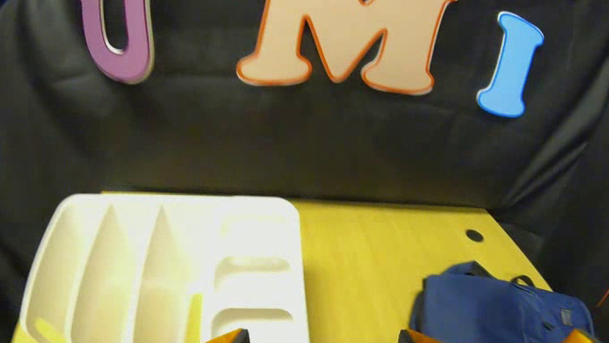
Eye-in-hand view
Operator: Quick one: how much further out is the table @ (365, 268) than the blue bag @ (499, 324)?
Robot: 20.5 cm.
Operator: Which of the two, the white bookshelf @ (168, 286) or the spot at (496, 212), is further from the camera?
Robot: The spot at (496, 212).
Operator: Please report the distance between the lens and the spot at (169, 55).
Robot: 44.9 cm.
